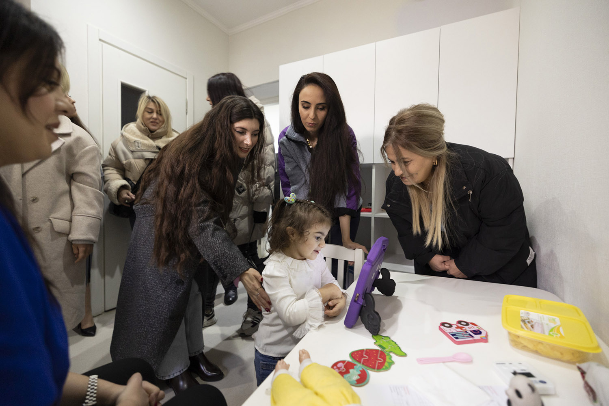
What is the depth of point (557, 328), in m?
0.69
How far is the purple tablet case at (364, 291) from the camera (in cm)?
79.0
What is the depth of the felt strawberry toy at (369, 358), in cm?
64.6
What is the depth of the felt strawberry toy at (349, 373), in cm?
59.4
